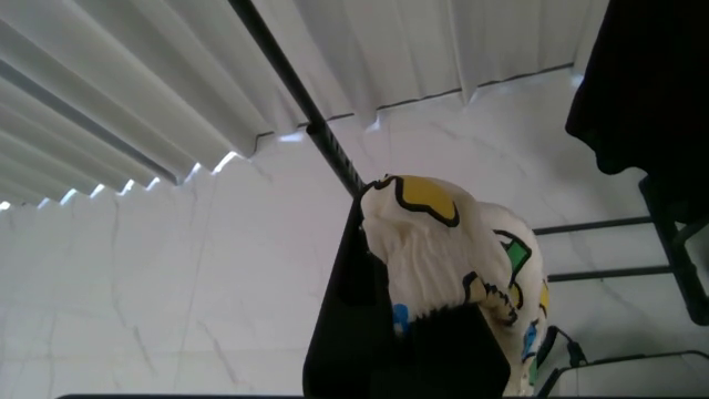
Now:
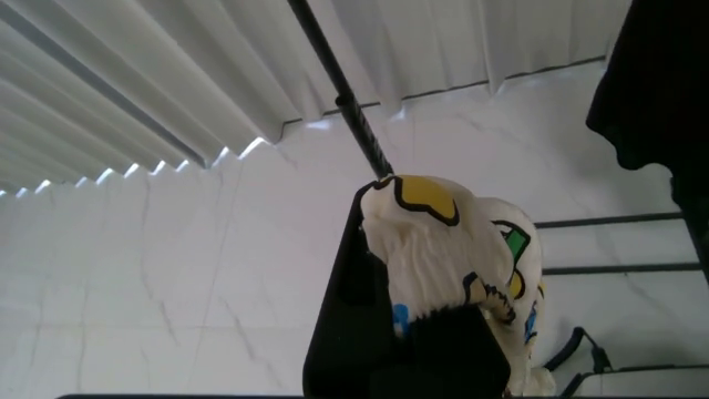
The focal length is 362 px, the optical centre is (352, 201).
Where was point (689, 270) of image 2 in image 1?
[661, 274]
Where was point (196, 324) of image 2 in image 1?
[174, 350]
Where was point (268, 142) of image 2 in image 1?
[242, 156]
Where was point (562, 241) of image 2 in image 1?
[539, 248]
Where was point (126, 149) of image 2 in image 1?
[93, 170]
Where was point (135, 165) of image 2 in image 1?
[101, 186]
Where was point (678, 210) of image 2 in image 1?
[648, 214]
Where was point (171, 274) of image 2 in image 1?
[145, 298]
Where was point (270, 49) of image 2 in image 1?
[240, 63]
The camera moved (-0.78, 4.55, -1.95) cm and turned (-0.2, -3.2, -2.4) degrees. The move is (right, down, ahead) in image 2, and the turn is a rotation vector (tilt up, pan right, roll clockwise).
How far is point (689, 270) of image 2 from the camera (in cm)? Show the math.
Same point in image 1: (661, 274)
Lens distortion: small
With the camera's turn undone = (661, 274) rotated by (0.2, 3.2, 2.4) degrees = (694, 290)
Shift in y = 290 − 270 = 20 px
Pixels from centre = 290 − 201 = 89 px
Depth = (focal length × move down − pixels from centre × move ahead) / shift = (362 × 4.55 − 89 × (-1.95)) / 20 = (1647.1 − (-173.55)) / 20 = 1820.65 / 20 = 91.0 cm
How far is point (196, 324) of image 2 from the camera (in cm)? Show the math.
Same point in image 1: (174, 350)
Lens distortion: small
With the camera's turn undone = (174, 350) rotated by (0.2, 3.2, 2.4) degrees = (193, 338)
Shift in y = 338 − 324 = 14 px
Pixels from centre = 338 − 201 = 137 px
Depth = (focal length × move down − pixels from centre × move ahead) / shift = (362 × 4.55 − 137 × (-1.95)) / 14 = (1647.1 − (-267.15)) / 14 = 1914.25 / 14 = 136.7 cm
